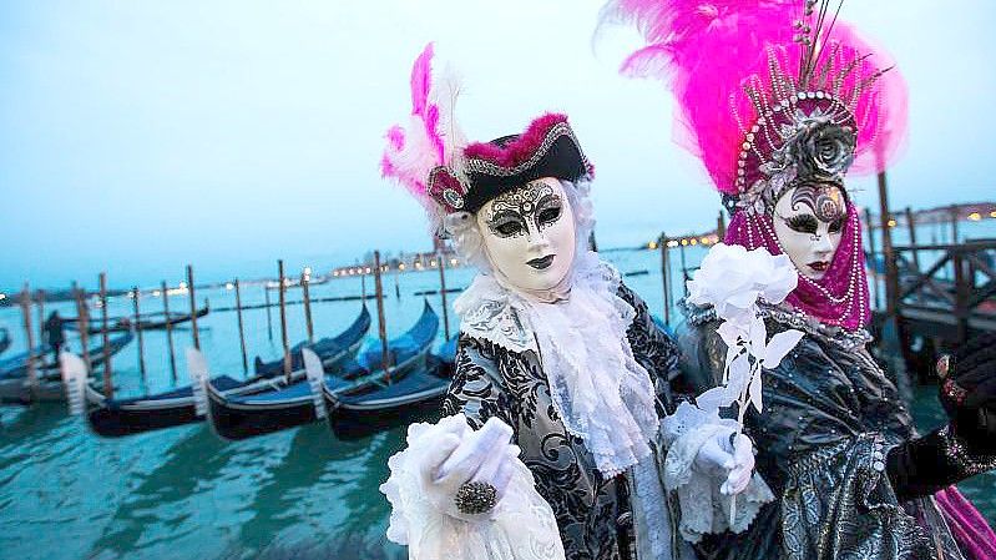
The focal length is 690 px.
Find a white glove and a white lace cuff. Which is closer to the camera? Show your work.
White glove: pixel (468, 463), depth: about 98.1 cm
White lace cuff: pixel (702, 483), depth: about 143.0 cm
Comparison: 98.1 < 143.0
Answer: white glove
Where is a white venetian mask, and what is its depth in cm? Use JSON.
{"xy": [530, 235], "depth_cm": 139.2}
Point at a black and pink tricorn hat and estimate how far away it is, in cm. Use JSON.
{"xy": [510, 165], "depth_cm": 139.1}
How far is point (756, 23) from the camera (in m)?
1.62
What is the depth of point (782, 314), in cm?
146.8
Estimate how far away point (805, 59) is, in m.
1.52
